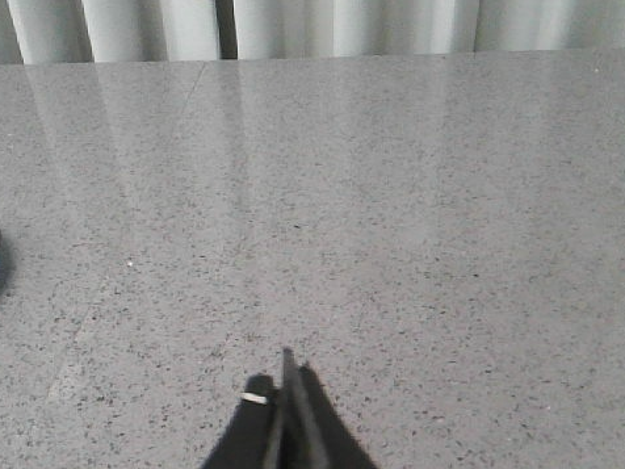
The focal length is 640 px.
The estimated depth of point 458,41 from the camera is 29.8 in.
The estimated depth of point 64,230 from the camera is 18.0 in.
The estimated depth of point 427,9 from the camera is 29.3 in.
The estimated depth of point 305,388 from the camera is 4.1 in.
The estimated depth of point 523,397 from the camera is 12.8 in.
